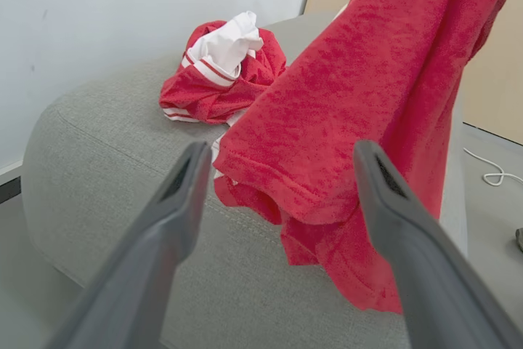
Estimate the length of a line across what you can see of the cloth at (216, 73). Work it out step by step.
Physical span ~ 14.6 cm
Endpoints: (172, 119), (260, 29)
Apparent span = sqrt((260 - 172)**2 + (119 - 29)**2) = 126 px
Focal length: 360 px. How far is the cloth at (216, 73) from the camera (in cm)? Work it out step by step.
Depth = focal length * physical span / apparent span = 360 * 14.6 / 126 = 41.7 cm
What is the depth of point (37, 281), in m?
0.567
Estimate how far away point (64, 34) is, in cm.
65.5
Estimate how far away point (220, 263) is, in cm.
35.2
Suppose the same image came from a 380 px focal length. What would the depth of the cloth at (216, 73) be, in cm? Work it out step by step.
Depth = focal length * physical span / apparent span = 380 * 14.6 / 126 = 44.0 cm
